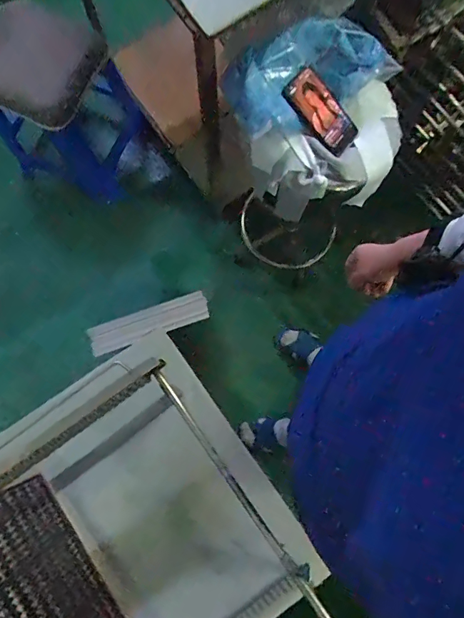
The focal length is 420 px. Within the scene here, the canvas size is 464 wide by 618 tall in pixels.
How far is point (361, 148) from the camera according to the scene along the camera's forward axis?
82.2 cm

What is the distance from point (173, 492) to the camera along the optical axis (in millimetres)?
867

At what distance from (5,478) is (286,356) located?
97.2 cm

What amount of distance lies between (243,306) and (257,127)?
0.676 meters

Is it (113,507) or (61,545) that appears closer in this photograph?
(61,545)

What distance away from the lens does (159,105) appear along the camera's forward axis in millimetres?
1041

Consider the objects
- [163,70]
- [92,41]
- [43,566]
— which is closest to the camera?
[43,566]

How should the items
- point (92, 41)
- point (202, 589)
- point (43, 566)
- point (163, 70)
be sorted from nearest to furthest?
point (43, 566) → point (202, 589) → point (163, 70) → point (92, 41)

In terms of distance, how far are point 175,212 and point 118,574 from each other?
3.060 ft

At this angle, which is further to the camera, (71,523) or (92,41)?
(92,41)

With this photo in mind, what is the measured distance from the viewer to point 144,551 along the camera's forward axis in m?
0.833

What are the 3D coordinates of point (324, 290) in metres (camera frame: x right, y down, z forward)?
(0.281, -0.055, 1.277)

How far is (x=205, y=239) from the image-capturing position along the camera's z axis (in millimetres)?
1294

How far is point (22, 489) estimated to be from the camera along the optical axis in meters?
0.748

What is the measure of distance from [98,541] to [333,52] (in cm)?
104.2

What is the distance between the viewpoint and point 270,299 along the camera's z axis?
4.419 ft

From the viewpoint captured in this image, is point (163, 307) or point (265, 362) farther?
point (265, 362)

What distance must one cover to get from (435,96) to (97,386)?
1.011 metres

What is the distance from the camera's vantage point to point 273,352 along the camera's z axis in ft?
4.709

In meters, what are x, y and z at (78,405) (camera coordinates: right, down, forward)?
(-0.234, 0.148, 0.642)

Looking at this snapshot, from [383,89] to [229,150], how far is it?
0.342 metres

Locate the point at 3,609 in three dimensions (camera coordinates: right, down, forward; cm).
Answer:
(-30.6, 40.1, 56.0)

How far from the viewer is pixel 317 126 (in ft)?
2.657
